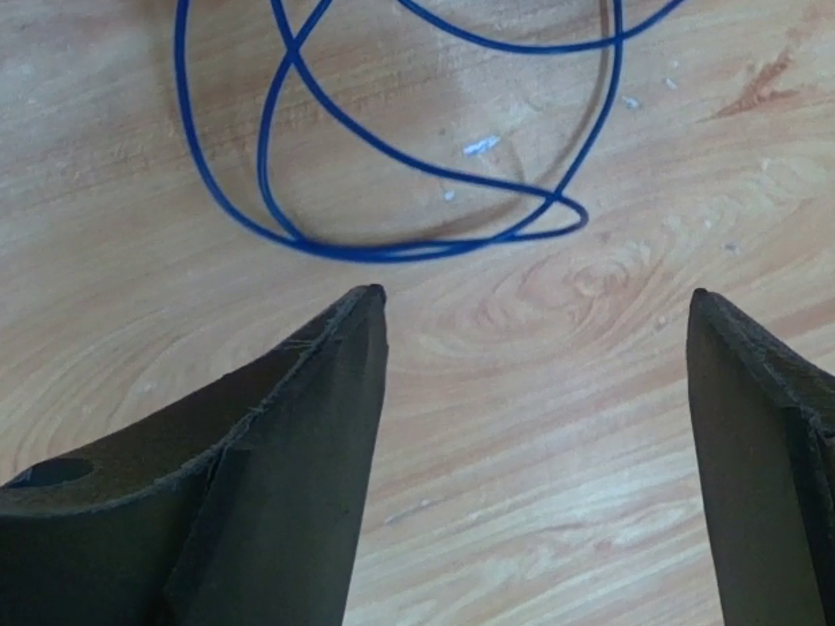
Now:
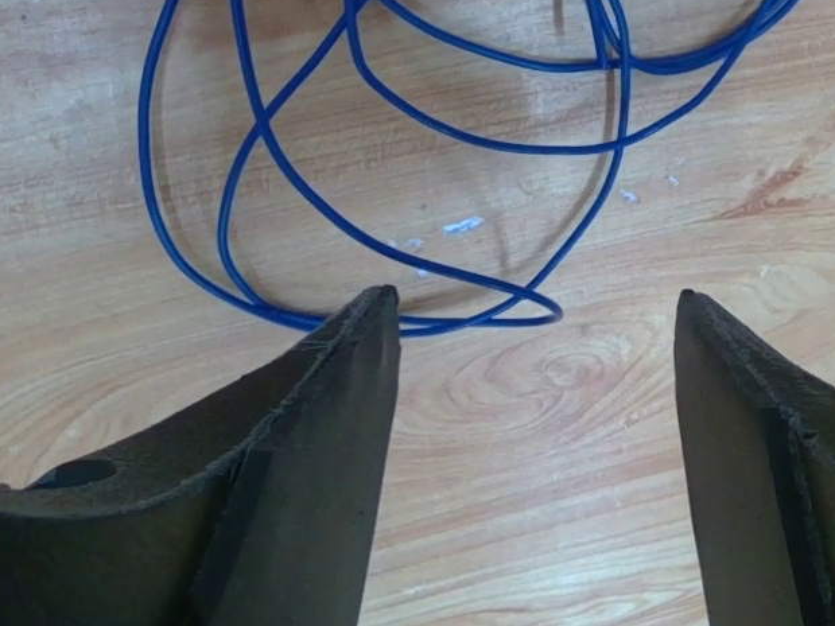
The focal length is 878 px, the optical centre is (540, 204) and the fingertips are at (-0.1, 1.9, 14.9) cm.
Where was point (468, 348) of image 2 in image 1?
[499, 266]
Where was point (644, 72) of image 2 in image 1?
out of view
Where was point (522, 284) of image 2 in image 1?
[549, 191]
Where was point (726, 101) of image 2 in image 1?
[710, 2]
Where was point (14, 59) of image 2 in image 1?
[52, 25]
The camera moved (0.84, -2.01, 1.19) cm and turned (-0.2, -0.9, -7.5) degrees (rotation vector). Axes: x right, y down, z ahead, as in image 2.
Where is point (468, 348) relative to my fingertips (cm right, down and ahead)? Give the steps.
Same point in image 1: (499, 266)
Lens distortion: small
Corrected for the turn = (499, 266) rotated by (0.2, 0.9, 7.5) degrees = (505, 258)
Disparity in y = 258 − 348 = -90 px
Pixels from centre = 258 − 204 = 54 px
Depth = (focal length × move down − pixels from centre × move ahead) ÷ disparity = (878 × (-2.01) − 54 × 1.19) ÷ (-90) = (-1764.78 − 64.26) ÷ (-90) = -1829.04 ÷ (-90) = 20.3 cm
Right of the camera = (x − centre x) × depth ÷ focal length = (468 − 540) × 20.3 ÷ 878 = -1.7 cm
Down from the camera = (y − centre y) × depth ÷ focal length = (348 − 204) × 20.3 ÷ 878 = 3.3 cm
Offset = (right, down, depth) − fingertips = (-1.7, 3.3, 20.3) − (-0.1, 1.9, 14.9) = (-1.6, 1.4, 5.4) cm
If I closed now, would that point be between the fingertips? no
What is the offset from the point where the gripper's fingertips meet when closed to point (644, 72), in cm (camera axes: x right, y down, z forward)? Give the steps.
Same point in image 1: out of view, so can't triangulate
Depth by eye ≈ 18.3 cm
Right of the camera = (x − centre x) × depth ÷ focal length = (644 − 540) × 18.3 ÷ 878 = 2.2 cm
Down from the camera = (y − centre y) × depth ÷ focal length = (72 − 204) × 18.3 ÷ 878 = -2.8 cm
Offset = (right, down, depth) − fingertips = (2.2, -2.8, 18.3) − (-0.1, 1.9, 14.9) = (2.3, -4.7, 3.4) cm
If I closed now, would that point be between the fingertips? no
